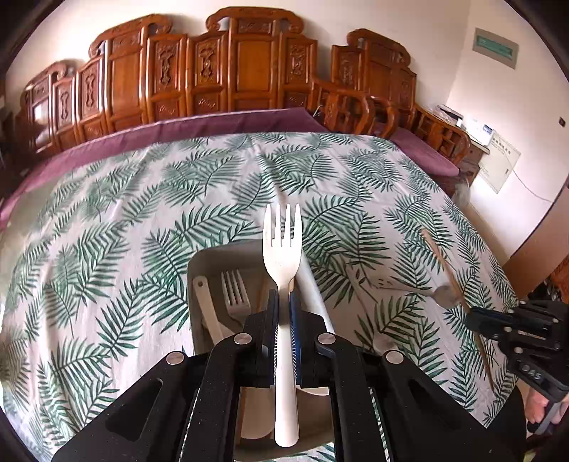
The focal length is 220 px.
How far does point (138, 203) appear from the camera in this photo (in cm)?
32.8

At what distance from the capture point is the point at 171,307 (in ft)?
0.738

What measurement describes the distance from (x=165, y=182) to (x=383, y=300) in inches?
16.76

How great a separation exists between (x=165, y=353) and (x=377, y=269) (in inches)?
11.63

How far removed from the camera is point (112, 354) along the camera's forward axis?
0.558ft

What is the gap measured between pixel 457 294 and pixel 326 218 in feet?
0.885

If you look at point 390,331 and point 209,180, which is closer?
point 390,331

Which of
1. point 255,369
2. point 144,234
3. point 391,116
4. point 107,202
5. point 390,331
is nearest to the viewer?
point 255,369

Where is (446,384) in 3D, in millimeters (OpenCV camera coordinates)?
(217, 191, 184)

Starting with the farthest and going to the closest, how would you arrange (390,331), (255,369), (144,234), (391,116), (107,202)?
(391,116), (107,202), (144,234), (390,331), (255,369)

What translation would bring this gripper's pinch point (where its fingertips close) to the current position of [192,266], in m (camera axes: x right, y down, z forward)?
(-0.092, -0.010, 0.076)

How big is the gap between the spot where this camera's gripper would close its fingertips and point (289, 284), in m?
0.012

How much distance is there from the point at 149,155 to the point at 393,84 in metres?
1.511

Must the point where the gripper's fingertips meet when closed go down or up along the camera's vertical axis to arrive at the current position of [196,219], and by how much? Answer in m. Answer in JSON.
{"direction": "up", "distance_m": 0.069}

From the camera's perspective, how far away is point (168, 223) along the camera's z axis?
30.6 centimetres

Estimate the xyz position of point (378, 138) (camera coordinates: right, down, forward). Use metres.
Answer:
(0.331, -0.364, 0.654)

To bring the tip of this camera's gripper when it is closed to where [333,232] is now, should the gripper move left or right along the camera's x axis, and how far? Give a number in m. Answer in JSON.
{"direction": "right", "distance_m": 0.076}

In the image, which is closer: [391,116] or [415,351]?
[415,351]

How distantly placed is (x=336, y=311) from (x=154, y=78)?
1.282m

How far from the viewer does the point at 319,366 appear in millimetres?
70

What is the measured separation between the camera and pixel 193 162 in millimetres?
421

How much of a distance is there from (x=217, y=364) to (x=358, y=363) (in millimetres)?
49

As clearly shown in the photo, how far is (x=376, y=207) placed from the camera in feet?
1.285

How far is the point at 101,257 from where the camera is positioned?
0.247 metres

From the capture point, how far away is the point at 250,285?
254 millimetres

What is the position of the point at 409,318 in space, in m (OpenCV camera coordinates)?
(0.169, 0.104, 0.248)

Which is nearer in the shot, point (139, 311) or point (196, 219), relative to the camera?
point (139, 311)
